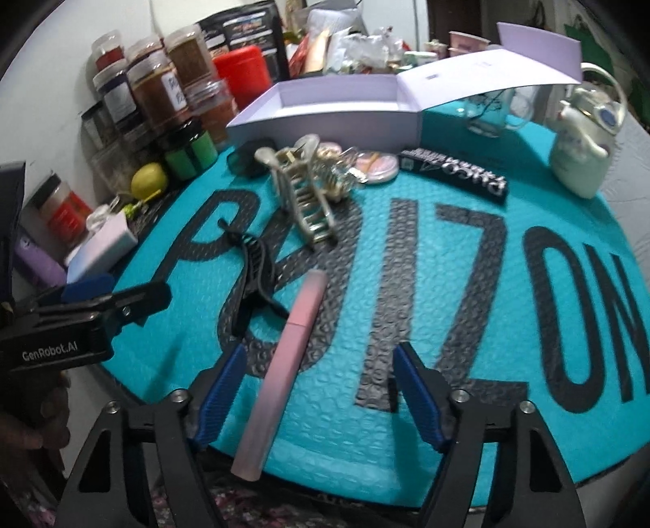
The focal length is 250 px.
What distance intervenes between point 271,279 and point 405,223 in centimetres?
11.2

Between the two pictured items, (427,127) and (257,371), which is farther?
(427,127)

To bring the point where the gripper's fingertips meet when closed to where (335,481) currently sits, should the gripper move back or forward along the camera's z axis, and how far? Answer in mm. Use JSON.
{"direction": "back", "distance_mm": 32}

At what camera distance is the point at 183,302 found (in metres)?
0.175

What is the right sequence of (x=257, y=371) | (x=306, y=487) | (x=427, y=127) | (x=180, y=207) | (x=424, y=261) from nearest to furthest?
(x=306, y=487), (x=257, y=371), (x=424, y=261), (x=180, y=207), (x=427, y=127)

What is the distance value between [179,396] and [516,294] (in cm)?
20.5

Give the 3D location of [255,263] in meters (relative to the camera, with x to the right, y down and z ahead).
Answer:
(-0.044, -0.009, 0.166)

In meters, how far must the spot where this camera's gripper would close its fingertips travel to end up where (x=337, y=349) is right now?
0.016

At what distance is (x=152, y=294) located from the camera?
119 millimetres

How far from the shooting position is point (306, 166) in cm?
17.8

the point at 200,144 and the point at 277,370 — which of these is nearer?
the point at 277,370

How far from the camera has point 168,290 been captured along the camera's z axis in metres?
0.133

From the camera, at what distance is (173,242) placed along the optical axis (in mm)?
221

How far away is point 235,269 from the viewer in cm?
18.7

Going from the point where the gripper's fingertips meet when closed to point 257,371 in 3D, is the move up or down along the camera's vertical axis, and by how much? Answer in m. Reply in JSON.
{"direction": "down", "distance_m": 0.020}

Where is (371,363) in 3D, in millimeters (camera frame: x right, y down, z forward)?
(29, 49, 134)

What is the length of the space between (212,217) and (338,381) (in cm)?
19.7

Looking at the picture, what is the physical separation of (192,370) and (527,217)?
0.313 m

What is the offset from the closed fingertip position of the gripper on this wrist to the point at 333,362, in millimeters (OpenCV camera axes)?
(7, 12, 8)

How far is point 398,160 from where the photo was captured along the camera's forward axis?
227mm

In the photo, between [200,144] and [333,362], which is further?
[200,144]

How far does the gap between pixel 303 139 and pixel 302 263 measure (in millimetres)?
105

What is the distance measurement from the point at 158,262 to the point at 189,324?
0.092 meters

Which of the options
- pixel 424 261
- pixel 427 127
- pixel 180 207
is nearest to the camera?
pixel 424 261

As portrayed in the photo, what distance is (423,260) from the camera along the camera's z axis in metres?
0.168

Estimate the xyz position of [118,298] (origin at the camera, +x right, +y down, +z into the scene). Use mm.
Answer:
(-103, 11, 97)

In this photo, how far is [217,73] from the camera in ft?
0.884
